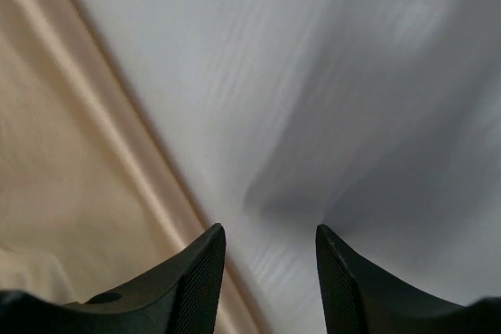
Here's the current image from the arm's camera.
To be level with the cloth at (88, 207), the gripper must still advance 0.048 m.
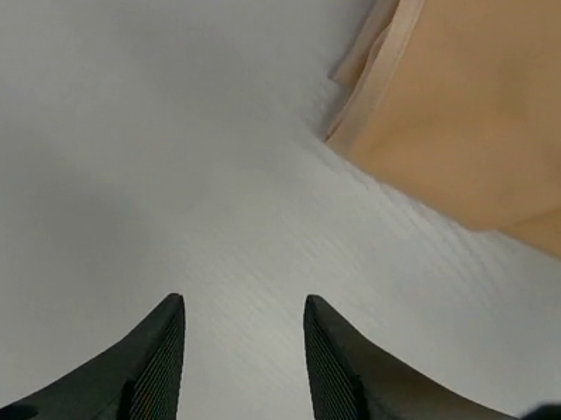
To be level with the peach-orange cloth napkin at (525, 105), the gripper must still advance 0.096 m.
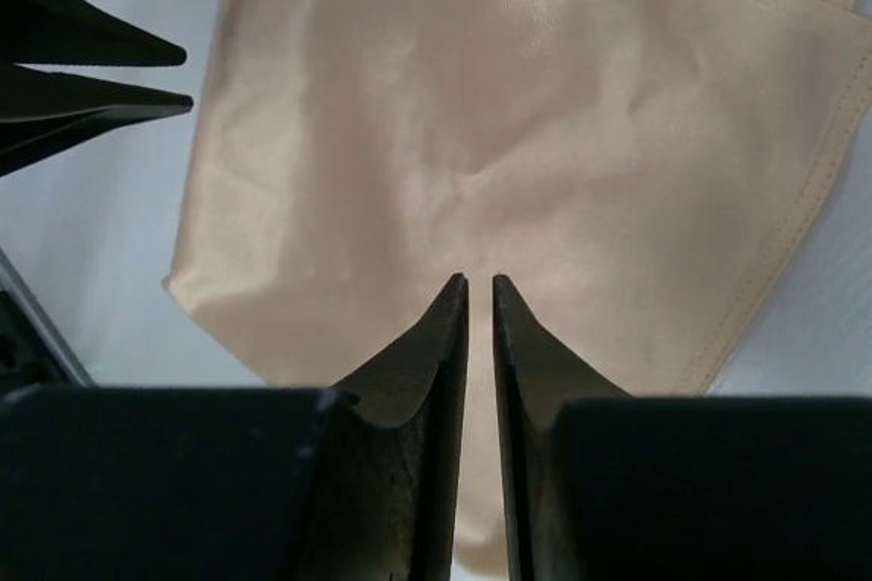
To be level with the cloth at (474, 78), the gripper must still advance 0.103 m.
